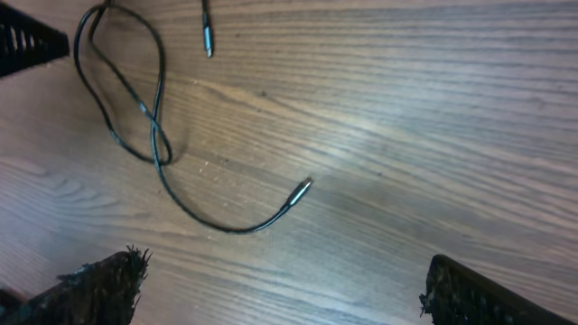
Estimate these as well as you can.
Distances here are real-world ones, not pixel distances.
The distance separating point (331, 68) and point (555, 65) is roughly 6.6in.
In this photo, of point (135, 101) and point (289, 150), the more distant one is point (135, 101).
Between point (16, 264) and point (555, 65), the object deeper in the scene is point (16, 264).
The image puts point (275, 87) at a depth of 11.3in.
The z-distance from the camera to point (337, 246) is 10.8in.
